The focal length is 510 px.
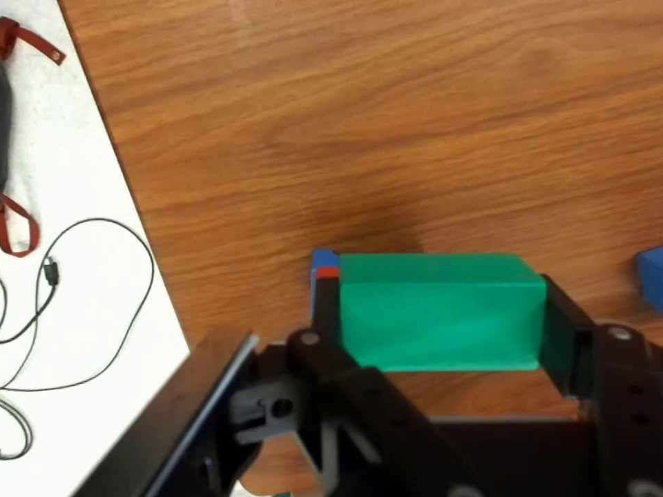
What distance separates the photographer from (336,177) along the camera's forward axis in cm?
25.1

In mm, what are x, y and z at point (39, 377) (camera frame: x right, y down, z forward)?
(-612, 272, 1087)

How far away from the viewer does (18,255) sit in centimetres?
100.8

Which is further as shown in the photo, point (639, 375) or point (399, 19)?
point (399, 19)

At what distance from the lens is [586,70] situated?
23.5 cm

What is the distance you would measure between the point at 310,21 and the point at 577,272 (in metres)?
0.186

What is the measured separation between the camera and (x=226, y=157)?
249 mm

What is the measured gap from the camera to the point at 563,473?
81 mm

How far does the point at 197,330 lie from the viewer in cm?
27.7

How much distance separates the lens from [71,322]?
3.434 feet

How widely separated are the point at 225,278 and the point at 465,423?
191 mm

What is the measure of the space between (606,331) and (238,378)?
0.088m

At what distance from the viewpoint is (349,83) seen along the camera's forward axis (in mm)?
238

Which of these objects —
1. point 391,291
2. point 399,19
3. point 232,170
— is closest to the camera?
point 391,291

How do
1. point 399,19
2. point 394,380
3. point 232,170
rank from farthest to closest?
point 394,380 > point 232,170 > point 399,19

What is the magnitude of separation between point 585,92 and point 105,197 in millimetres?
915

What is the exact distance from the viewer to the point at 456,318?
0.146 m

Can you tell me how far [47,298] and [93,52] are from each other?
937mm

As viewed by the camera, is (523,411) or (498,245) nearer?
(498,245)

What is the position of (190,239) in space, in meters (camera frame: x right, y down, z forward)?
(-0.072, -0.005, 0.261)

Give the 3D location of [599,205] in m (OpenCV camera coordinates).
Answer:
(0.137, -0.022, 0.254)

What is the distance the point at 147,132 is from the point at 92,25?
51 millimetres
